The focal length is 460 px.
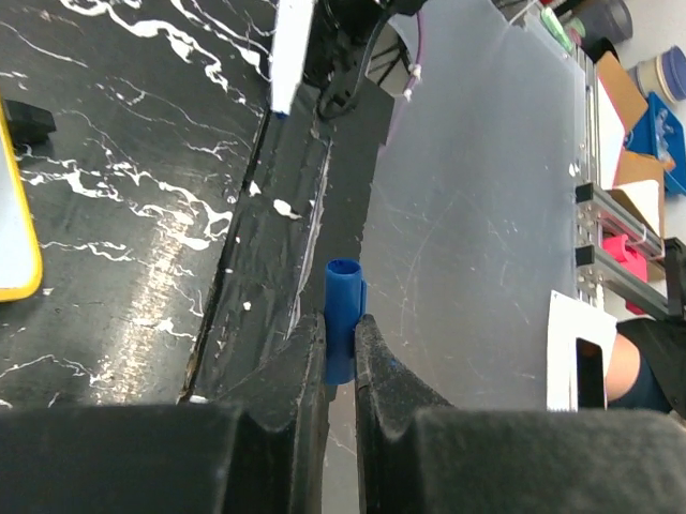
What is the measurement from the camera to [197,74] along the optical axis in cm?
37.1

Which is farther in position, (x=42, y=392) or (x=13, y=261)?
(x=42, y=392)

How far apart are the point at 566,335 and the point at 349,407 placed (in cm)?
37.7

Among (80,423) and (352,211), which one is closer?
(80,423)

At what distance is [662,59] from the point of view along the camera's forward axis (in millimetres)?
2073

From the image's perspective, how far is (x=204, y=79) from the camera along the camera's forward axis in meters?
0.373

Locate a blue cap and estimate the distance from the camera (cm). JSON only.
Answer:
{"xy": [343, 316], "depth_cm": 13.7}

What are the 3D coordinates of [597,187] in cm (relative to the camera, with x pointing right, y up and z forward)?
(40.4, 10.9, 72.7)

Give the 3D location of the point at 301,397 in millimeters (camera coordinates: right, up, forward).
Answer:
(-7, -25, 81)

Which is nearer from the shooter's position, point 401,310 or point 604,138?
point 401,310

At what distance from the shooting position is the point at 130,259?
0.313 m

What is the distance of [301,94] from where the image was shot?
43.3cm

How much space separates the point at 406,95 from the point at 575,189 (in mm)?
365

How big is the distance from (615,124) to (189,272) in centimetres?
140.6

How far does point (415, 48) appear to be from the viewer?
0.546m

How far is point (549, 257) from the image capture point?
2.085 feet

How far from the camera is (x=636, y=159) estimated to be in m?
1.407

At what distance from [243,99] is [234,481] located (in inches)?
15.47
